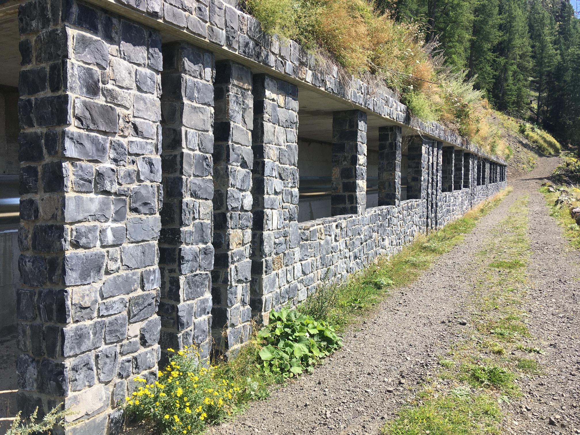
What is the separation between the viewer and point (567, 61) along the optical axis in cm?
5612

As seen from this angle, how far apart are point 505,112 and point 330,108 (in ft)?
175

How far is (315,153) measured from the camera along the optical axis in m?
12.8

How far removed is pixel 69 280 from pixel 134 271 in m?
0.60

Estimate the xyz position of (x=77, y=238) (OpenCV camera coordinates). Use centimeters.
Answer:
(-149, 15, 313)

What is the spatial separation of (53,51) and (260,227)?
289 centimetres

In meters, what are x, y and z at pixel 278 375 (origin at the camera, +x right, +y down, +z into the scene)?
(-0.12, 1.64, 4.64)

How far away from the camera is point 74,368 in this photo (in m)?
3.10

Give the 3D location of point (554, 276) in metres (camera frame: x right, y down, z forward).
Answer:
(4.92, 1.09, 8.31)

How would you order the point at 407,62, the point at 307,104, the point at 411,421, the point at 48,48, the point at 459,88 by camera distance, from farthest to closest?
the point at 459,88, the point at 407,62, the point at 307,104, the point at 411,421, the point at 48,48

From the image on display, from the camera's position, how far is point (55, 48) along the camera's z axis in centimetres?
309

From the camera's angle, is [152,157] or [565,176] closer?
[152,157]

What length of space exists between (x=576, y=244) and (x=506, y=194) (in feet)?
73.1

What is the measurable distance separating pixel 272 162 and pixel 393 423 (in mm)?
3184

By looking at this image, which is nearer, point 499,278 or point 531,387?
point 531,387

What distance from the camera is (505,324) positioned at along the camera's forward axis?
5.95 m

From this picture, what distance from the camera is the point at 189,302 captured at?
13.7 feet

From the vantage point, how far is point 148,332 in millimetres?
3736

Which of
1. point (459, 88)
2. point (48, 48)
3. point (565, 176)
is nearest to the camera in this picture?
point (48, 48)

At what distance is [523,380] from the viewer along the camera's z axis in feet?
14.5

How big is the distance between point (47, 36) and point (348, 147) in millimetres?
5674

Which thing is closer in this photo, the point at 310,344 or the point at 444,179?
the point at 310,344

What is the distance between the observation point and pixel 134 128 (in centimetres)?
360
